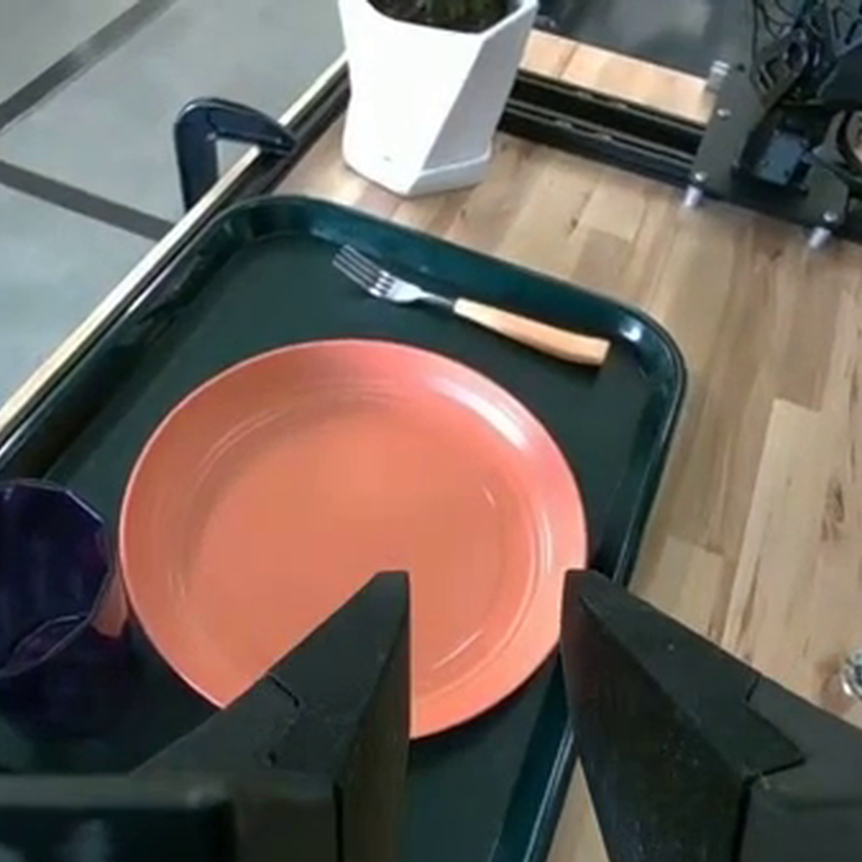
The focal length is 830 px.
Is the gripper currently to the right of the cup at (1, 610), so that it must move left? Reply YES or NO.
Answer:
YES
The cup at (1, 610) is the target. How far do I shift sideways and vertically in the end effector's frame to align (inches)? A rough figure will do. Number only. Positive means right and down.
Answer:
(-8, 6)
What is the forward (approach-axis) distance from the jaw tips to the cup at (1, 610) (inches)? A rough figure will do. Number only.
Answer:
10
